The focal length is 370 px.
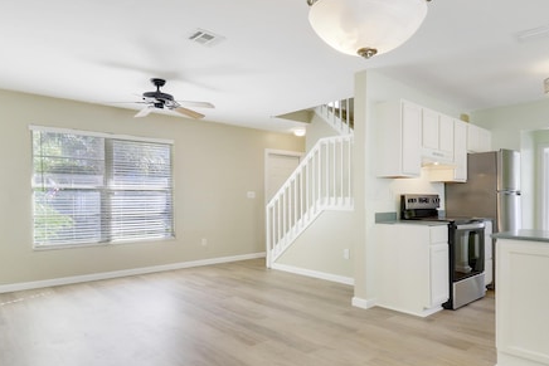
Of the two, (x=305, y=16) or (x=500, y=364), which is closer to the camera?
(x=500, y=364)

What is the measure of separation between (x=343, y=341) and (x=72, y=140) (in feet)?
15.4

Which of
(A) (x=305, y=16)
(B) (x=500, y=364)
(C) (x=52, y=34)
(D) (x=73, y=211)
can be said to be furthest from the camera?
(D) (x=73, y=211)

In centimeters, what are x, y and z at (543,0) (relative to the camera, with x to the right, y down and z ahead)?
(186, -125, 244)

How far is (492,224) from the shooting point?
14.3 ft

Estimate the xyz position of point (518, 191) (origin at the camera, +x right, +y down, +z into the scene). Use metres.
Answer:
(3.32, 0.12, 4.64)

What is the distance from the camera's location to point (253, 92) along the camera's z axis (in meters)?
4.94

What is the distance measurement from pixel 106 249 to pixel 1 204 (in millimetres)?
1349

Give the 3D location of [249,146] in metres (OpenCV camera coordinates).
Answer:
(-0.43, -0.68, 7.30)

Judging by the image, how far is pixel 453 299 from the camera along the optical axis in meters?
3.57

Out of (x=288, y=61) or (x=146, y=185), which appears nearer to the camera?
(x=288, y=61)

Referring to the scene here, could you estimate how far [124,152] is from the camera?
19.5 feet

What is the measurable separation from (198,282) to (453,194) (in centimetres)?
381

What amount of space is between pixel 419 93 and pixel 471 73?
0.75 m

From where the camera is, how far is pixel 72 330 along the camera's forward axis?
11.2 feet

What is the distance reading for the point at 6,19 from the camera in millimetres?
3182

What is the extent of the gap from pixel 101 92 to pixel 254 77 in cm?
211

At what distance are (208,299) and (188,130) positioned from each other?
3.28 m

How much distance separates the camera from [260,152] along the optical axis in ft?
24.4

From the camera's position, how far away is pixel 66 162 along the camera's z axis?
5.48m

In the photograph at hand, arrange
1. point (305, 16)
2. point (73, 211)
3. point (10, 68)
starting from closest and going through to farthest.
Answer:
point (305, 16) < point (10, 68) < point (73, 211)

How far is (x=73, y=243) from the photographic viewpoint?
17.9 feet

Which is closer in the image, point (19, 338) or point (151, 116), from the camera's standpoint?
point (19, 338)
